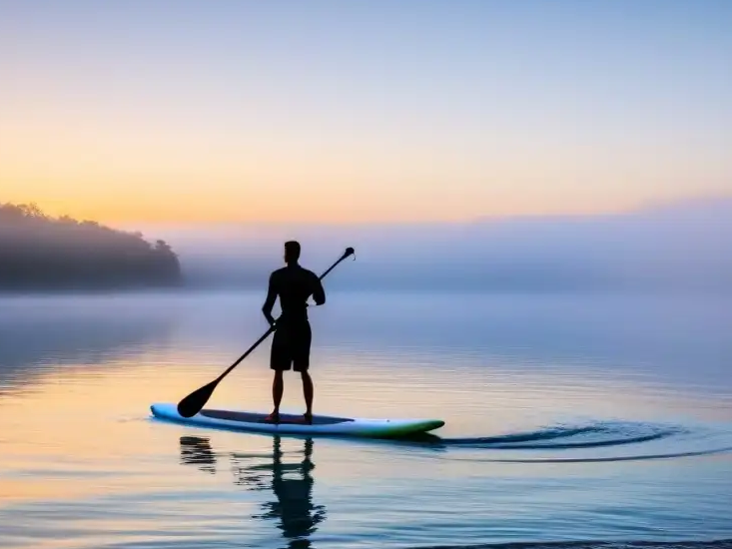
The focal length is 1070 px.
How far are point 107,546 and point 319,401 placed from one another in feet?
43.6

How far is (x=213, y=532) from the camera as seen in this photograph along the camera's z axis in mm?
9209

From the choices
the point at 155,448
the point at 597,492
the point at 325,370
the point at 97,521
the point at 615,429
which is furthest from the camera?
the point at 325,370

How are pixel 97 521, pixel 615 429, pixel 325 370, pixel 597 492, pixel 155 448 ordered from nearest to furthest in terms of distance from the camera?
pixel 97 521 → pixel 597 492 → pixel 155 448 → pixel 615 429 → pixel 325 370

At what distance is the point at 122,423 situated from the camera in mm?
17605

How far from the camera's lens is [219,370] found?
30.2m

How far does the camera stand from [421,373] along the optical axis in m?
29.1

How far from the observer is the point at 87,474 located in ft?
40.8

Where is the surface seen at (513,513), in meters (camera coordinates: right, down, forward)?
(1.40, 2.26, 10.19)

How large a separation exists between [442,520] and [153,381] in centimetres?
1706

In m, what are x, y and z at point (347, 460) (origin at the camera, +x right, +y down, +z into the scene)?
(-0.24, 2.37, 13.66)

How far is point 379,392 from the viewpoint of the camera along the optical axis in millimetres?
23843

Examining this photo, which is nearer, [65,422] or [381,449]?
[381,449]

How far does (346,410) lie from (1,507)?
10.2 m

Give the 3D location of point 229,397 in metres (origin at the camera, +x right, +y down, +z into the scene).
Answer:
(-2.87, 2.59, 22.42)

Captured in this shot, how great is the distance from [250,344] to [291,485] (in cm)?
3547

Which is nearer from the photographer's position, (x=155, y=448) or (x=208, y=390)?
(x=155, y=448)

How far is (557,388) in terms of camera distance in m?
25.2

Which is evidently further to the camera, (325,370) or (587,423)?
(325,370)

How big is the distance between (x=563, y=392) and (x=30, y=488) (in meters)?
15.1

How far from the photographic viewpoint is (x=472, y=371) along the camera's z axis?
29.9 meters

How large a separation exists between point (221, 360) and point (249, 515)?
25278mm

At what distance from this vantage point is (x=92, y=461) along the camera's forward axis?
13.5 metres
